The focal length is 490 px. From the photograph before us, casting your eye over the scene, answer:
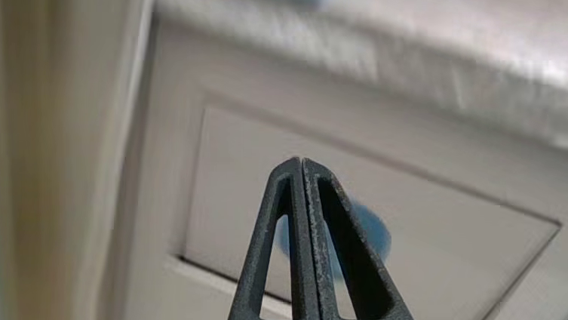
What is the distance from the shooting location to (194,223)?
473 millimetres

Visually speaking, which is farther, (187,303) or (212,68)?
(187,303)

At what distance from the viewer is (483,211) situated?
39.3 centimetres

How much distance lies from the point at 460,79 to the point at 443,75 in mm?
11

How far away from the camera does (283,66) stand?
371 millimetres

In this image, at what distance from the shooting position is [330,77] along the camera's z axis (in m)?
0.37

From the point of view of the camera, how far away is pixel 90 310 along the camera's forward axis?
1.456ft

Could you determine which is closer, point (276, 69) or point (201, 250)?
point (276, 69)

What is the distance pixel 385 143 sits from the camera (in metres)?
0.38

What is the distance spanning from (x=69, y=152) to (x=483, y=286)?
1.201 ft

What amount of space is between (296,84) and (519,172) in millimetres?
175

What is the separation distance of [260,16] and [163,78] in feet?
0.37

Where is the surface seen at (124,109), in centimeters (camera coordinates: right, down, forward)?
(-11.5, -3.6, 35.0)

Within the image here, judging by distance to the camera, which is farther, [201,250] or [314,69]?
[201,250]

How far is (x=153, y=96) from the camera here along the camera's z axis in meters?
0.41

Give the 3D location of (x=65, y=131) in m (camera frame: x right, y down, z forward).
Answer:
(-0.173, -0.022, 0.384)

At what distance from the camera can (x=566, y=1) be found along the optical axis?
1.072 feet

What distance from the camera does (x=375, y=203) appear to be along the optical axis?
16.25 inches

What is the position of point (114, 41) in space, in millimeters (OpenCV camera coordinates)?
(-118, -82, 343)

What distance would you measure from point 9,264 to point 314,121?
0.943ft

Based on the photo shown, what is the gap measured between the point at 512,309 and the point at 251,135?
0.876 ft
